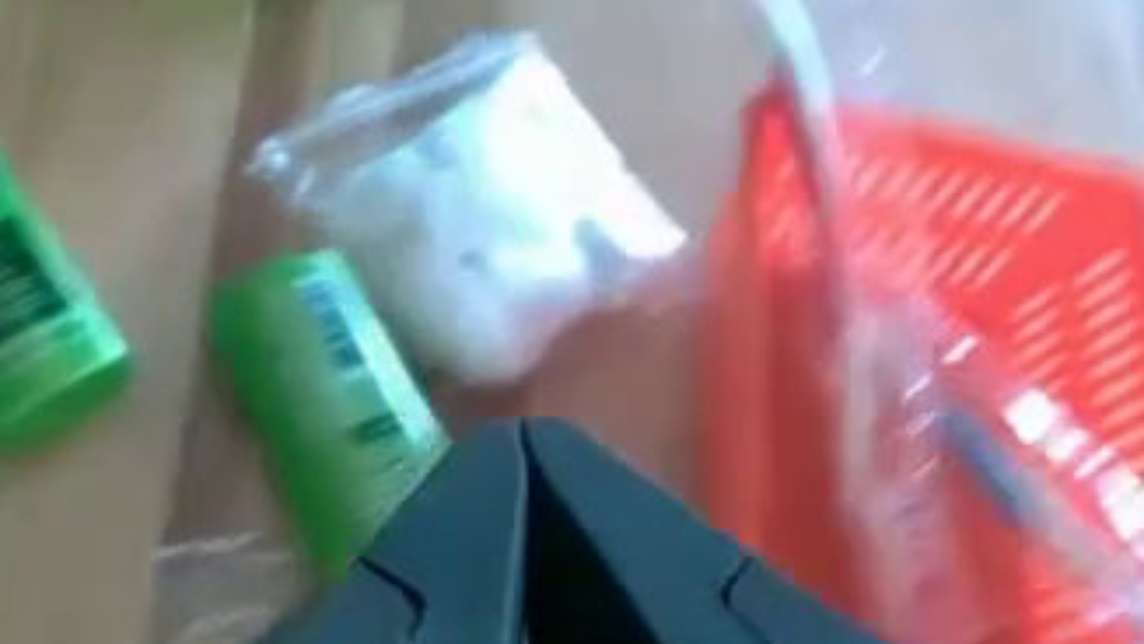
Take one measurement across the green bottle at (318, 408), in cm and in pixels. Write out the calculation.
Real span: about 3.7 cm
Endpoints: (264, 436), (405, 366)
Span in the image = sqrt((405 - 264)^2 + (436 - 366)^2) = 157 px
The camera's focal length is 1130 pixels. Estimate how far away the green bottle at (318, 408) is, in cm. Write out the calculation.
Distance = focal length * real span / span in the image = 1130 * 3.7 / 157 = 26.6 cm
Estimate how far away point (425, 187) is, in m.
0.296
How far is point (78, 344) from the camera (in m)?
0.260
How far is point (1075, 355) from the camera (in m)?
0.295
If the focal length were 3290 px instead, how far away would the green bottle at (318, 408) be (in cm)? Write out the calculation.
Distance = focal length * real span / span in the image = 3290 * 3.7 / 157 = 77.5 cm
